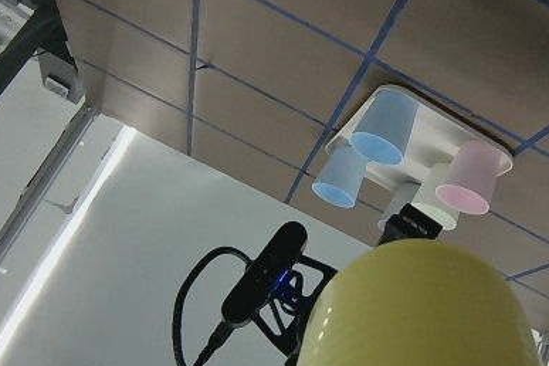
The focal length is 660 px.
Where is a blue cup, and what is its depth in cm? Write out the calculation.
Location: (382, 135)
Edge pixels: (371, 159), (404, 94)
Size in pixels = sqrt((404 - 371)**2 + (159 - 94)**2) = 73 px
Real size ~ 10.0 cm
Depth = focal length * real size / size in pixels = 660 * 10.0 / 73 = 90.4 cm
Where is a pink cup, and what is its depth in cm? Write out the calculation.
Location: (467, 189)
Edge pixels: (456, 209), (492, 147)
Size in pixels = sqrt((492 - 456)**2 + (209 - 147)**2) = 72 px
Real size ~ 9.9 cm
Depth = focal length * real size / size in pixels = 660 * 9.9 / 72 = 90.8 cm
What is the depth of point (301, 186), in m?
1.377
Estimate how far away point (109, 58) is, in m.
1.183
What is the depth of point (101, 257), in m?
2.444
